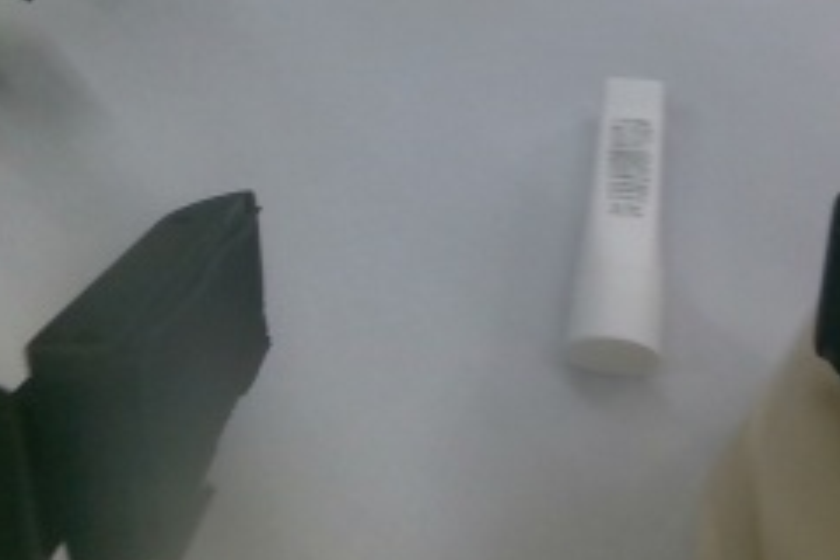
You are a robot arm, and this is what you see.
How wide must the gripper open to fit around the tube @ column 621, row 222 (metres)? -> roughly 0.020 metres
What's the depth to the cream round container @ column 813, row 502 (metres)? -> roughly 0.099 metres
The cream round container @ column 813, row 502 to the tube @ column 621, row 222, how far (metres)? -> roughly 0.111 metres
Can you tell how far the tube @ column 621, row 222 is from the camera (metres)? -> roughly 0.205 metres
